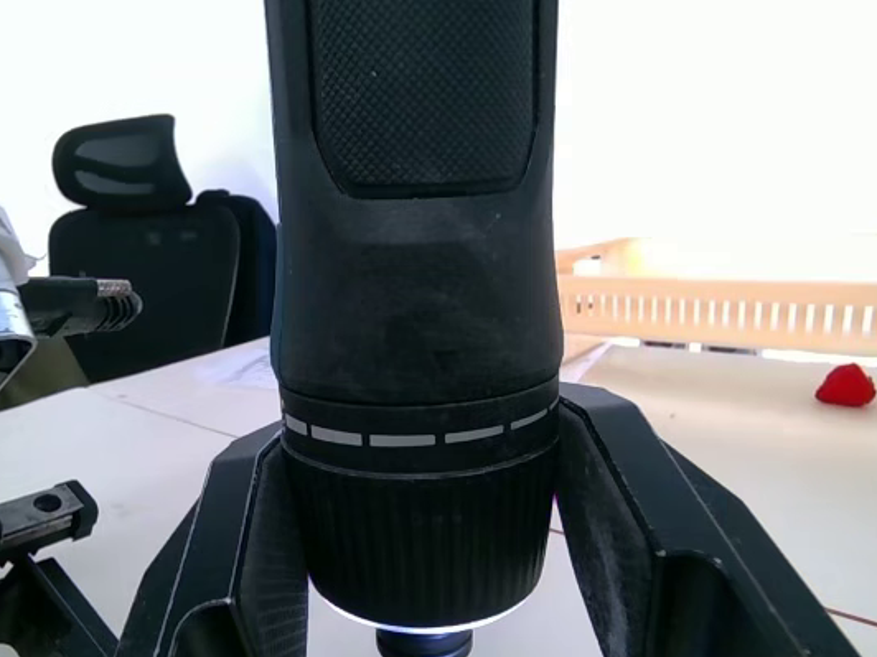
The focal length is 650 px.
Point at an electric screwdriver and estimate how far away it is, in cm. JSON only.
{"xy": [417, 325], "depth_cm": 7.1}
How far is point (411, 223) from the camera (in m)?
0.069
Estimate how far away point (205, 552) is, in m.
0.066
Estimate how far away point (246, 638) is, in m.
0.062
